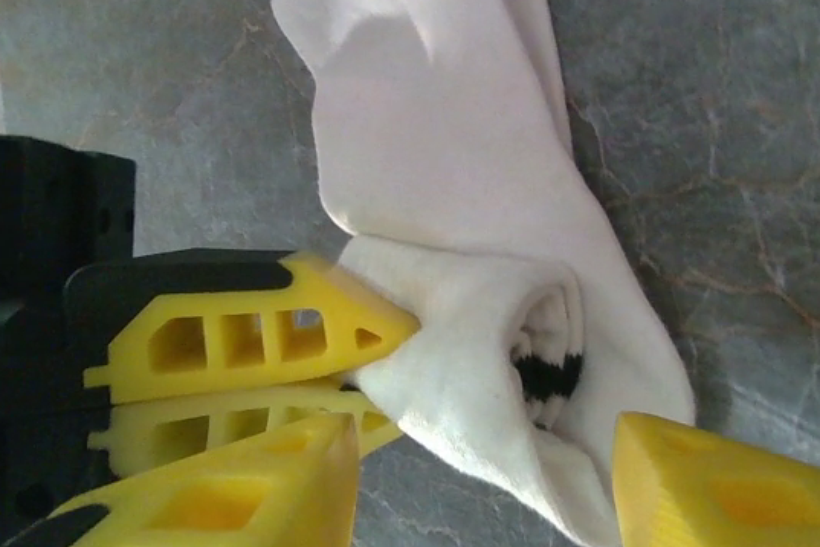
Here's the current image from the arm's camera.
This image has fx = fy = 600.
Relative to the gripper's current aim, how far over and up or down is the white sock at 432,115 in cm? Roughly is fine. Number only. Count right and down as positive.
-1, -3

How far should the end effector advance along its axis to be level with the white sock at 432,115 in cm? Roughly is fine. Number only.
7

